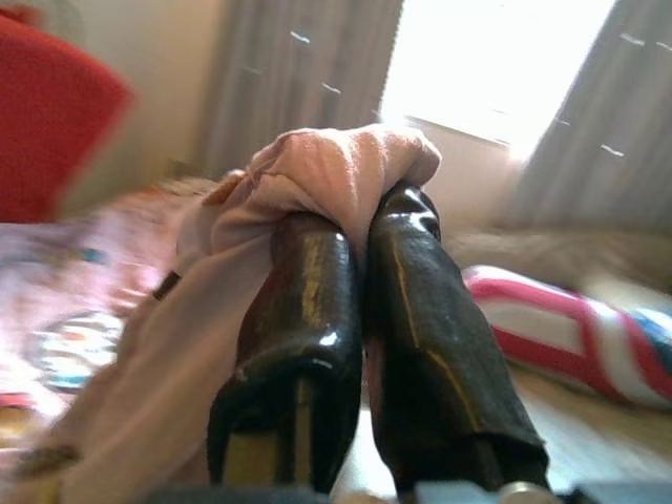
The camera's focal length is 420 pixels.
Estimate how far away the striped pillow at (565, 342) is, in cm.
100.2
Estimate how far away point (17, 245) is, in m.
0.830
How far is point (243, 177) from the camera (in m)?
0.107
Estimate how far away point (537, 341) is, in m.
0.950
